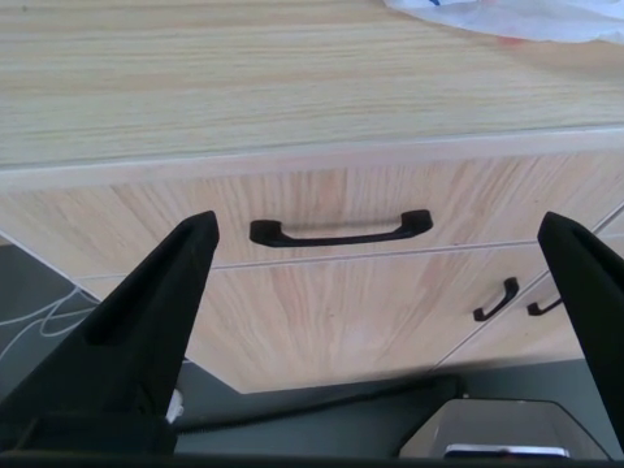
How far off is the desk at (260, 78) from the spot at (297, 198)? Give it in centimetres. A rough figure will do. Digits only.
7
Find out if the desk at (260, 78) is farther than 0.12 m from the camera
yes
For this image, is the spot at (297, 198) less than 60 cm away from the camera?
yes
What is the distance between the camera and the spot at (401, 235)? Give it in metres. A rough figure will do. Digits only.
0.30
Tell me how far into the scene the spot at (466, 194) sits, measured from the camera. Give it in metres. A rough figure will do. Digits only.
0.28
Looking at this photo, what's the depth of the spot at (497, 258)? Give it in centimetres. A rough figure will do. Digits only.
39
